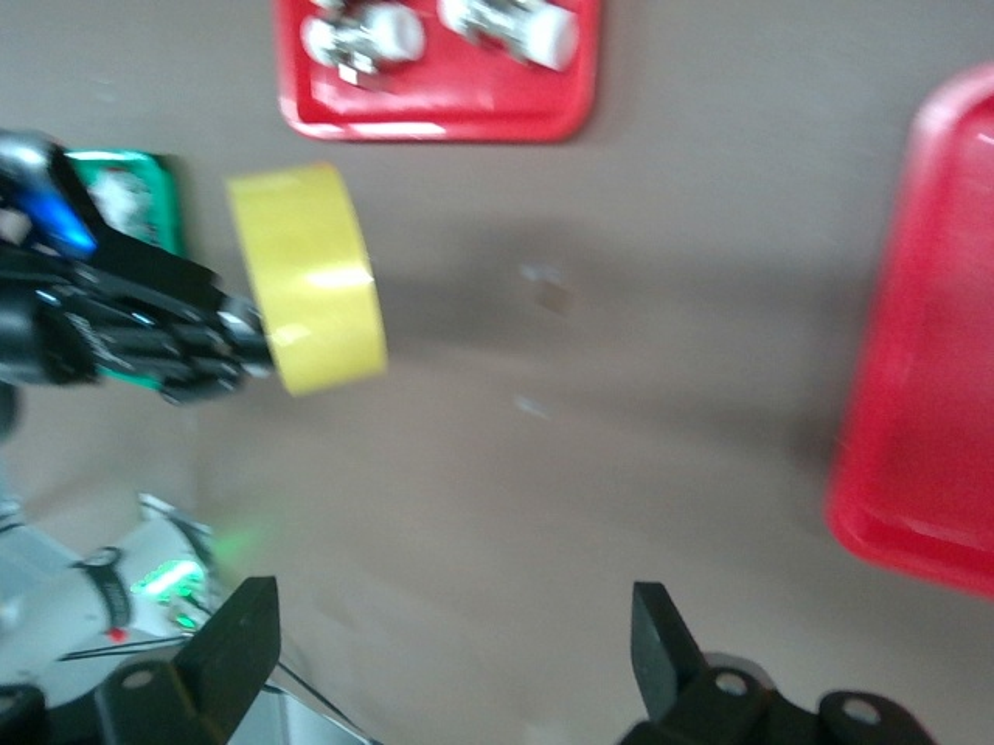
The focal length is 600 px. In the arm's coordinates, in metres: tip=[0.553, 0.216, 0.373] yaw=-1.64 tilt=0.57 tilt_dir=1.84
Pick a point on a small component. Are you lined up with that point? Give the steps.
Small component: at (536, 30)
Spot straight below the gripper: (728, 327)
Gap right in the image ≈ -0.147 m
Gap up in the image ≈ 0.219 m
Image right, in the arm's axes = (cos(yaw), sin(yaw)) = (cos(-1.64), sin(-1.64)) = (-0.069, -0.998)
Image up, in the arm's axes = (-sin(yaw), cos(yaw)) = (0.998, -0.069)
Move = gap right * image right + gap up * image up = -0.147 * (-0.069, -0.998) + 0.219 * (0.998, -0.069) = (0.229, 0.132) m
Target = tip + move = (0.553, 0.216) + (0.229, 0.132) = (0.782, 0.348) m
Length of the move = sqrt(0.229^2 + 0.132^2) = 0.264 m
Lined up (within 0.02 m)? 0.264 >= 0.02, so no
